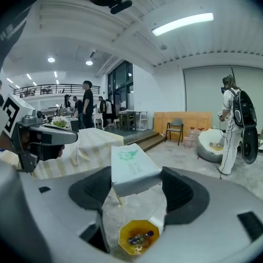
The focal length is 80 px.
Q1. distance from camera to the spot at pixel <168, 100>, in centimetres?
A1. 254.5 centimetres

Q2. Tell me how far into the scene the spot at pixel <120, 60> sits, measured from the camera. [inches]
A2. 156.4 inches

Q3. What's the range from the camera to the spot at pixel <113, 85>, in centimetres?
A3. 537.6 centimetres

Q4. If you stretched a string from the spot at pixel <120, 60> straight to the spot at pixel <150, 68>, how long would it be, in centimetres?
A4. 313.4 centimetres

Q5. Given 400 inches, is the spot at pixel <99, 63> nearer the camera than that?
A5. yep

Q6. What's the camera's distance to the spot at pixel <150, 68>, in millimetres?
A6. 2413 millimetres

